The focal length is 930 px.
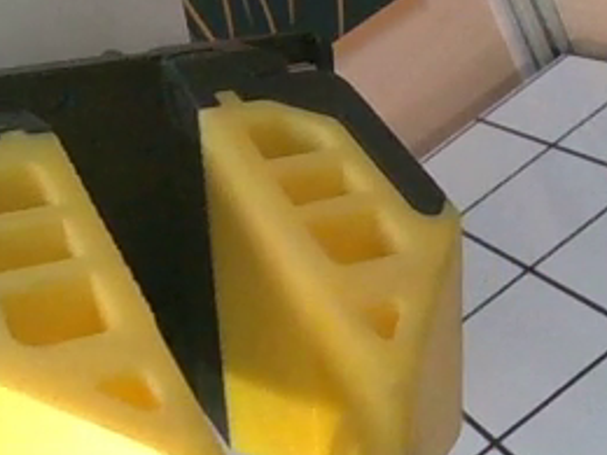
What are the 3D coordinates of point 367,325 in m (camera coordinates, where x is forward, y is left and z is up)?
(0.104, -0.007, -0.011)

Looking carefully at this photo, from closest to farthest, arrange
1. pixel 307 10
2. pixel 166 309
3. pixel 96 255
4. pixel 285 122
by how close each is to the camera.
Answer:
pixel 96 255 → pixel 285 122 → pixel 166 309 → pixel 307 10

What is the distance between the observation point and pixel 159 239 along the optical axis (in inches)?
6.20

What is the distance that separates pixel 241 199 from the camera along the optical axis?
0.124m

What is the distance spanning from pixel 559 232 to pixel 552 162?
8.8 centimetres

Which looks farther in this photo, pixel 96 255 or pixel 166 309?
pixel 166 309

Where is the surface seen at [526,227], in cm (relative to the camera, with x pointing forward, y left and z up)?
(63.5, -15.2, 0.0)

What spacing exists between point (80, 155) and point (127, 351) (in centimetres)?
6.1

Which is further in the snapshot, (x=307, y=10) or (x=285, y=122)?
(x=307, y=10)

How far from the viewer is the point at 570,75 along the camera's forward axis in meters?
0.769

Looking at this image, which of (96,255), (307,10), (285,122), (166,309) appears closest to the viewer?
(96,255)

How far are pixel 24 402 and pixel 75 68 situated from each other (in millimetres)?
71

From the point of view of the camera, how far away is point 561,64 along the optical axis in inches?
31.20

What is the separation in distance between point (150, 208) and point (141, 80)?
21mm

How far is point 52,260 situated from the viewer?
11.0cm

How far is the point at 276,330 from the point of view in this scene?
120 mm

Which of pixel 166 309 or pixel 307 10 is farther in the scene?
pixel 307 10

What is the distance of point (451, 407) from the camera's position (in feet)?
0.359

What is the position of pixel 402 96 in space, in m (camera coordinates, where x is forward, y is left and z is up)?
(0.825, -0.087, 0.115)

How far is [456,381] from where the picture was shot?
0.111 m

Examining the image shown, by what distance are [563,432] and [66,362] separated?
0.426 meters

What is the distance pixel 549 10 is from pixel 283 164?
752 mm

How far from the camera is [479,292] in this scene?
603mm
